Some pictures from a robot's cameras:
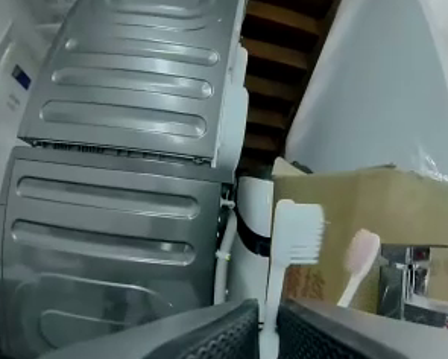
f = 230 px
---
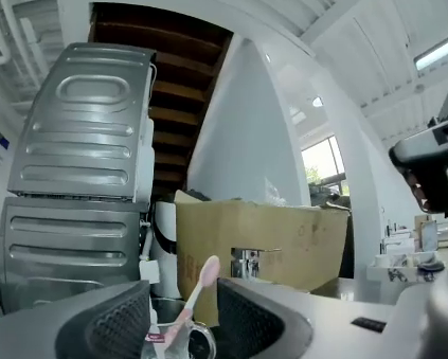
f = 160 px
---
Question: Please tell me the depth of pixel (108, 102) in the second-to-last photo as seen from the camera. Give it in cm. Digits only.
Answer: 49

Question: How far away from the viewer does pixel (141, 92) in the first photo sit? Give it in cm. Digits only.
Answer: 50

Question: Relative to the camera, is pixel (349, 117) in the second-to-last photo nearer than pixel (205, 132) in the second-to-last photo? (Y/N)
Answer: N

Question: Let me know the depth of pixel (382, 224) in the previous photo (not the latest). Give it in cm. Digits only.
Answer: 27

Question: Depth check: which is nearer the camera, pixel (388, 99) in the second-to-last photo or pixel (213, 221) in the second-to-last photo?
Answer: pixel (213, 221) in the second-to-last photo

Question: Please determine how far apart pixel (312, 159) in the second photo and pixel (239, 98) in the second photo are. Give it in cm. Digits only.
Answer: 558

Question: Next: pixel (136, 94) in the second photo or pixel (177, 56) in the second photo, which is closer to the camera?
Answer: pixel (136, 94) in the second photo

